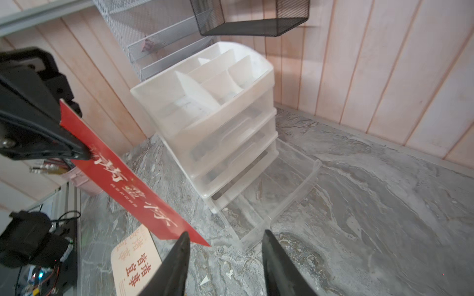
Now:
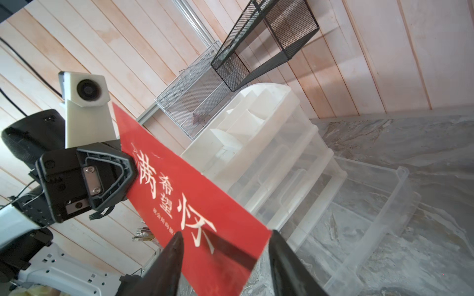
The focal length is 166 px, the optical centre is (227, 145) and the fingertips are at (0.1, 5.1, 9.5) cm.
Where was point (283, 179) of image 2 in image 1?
[238, 147]
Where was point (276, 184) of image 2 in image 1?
[232, 151]
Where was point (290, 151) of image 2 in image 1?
[250, 124]
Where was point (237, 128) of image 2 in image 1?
[212, 85]
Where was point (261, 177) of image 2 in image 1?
[223, 140]
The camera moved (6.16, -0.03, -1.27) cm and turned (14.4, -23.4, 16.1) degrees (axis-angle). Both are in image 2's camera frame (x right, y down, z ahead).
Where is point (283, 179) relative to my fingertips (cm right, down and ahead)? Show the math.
Match in image 1: (238, 147)
Lens distortion: small
Corrected for the turn = (238, 147) rotated by (-14.4, 23.4, -16.1) degrees = (320, 178)
Disparity in x = 320 − 283 = 37 px
Pixels from centre = 320 − 227 = 93 px
Depth = (focal length × move right − pixels from centre × move ahead) ÷ disparity = (166 × 6.16 − 93 × (-1.27)) ÷ 37 = (1022.56 − (-118.11)) ÷ 37 = 1140.67 ÷ 37 = 30.8 cm
Right of the camera ≈ 10.3 cm
Down from the camera ≈ 5.8 cm
From the fingertips = (right, down, depth) − fingertips = (10.3, 5.8, 30.8) − (0.1, 5.1, 9.5) = (10.2, 0.7, 21.3) cm
Between the fingers? no
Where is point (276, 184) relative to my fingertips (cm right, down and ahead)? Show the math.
Match in image 1: (232, 151)
Lens distortion: small
Corrected for the turn = (232, 151) rotated by (-14.4, 23.4, -16.1) degrees = (314, 185)
Disparity in x = 314 − 276 = 38 px
Pixels from centre = 314 − 227 = 87 px
Depth = (focal length × move right − pixels from centre × move ahead) ÷ disparity = (166 × 6.16 − 87 × (-1.27)) ÷ 38 = (1022.56 − (-110.49)) ÷ 38 = 1133.05 ÷ 38 = 29.8 cm
Right of the camera ≈ 8.8 cm
Down from the camera ≈ 6.5 cm
From the fingertips = (right, down, depth) − fingertips = (8.8, 6.5, 29.8) − (0.1, 5.1, 9.5) = (8.7, 1.4, 20.3) cm
Between the fingers? no
